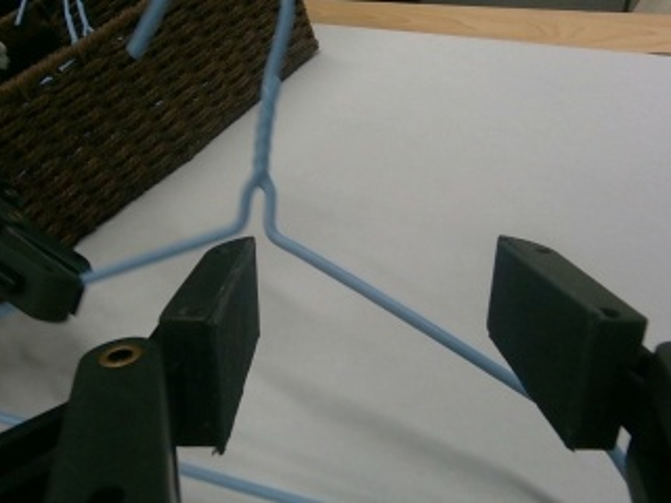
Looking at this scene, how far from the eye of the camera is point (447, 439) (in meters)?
0.200

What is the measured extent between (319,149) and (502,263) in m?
0.279

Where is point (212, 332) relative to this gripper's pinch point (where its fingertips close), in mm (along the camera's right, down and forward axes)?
(-27, 6, -44)

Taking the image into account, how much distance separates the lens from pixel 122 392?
0.193 ft

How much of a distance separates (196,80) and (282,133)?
8.3 centimetres

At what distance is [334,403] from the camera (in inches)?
8.82

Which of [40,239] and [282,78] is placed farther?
[282,78]

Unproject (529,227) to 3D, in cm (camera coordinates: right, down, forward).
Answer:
(11.1, -1.4, 26.0)

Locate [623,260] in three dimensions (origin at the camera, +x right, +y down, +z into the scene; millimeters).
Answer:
(147, 5, 232)

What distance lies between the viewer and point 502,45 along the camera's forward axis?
1.271 ft

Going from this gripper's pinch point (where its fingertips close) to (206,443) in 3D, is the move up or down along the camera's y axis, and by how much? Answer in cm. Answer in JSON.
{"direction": "down", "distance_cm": 2.5}

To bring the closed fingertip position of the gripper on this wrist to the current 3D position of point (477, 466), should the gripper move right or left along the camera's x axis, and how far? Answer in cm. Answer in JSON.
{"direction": "right", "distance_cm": 5.1}

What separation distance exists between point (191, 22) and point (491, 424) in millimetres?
355

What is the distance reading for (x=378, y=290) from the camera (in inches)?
10.20

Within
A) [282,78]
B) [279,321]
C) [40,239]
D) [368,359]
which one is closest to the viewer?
[40,239]

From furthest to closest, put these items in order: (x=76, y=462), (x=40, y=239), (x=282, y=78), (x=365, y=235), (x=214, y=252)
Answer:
1. (x=282, y=78)
2. (x=365, y=235)
3. (x=40, y=239)
4. (x=214, y=252)
5. (x=76, y=462)

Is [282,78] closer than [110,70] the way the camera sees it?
No

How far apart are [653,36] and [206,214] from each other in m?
0.391

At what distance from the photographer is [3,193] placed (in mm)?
206

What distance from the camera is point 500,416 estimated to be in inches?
7.89

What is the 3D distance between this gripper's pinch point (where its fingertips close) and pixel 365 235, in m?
0.178

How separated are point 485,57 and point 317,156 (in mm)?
167

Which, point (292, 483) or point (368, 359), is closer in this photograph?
point (292, 483)

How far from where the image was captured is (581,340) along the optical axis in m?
0.073

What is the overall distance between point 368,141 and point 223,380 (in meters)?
0.301

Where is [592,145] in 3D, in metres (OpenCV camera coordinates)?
(0.162, -0.067, 0.288)

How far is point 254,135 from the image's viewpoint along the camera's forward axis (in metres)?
0.396
